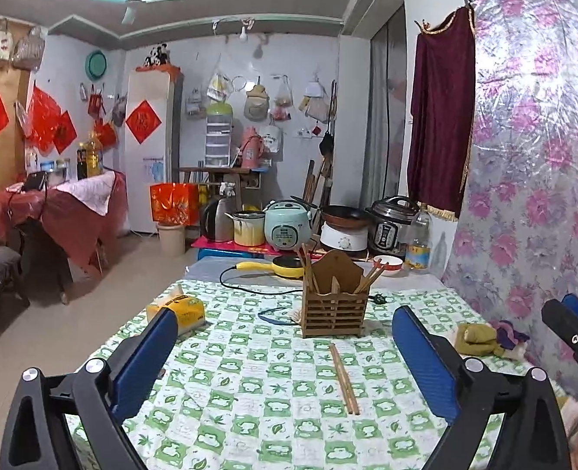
> Give the pixel coordinates of the slatted wooden utensil holder.
x=335, y=297
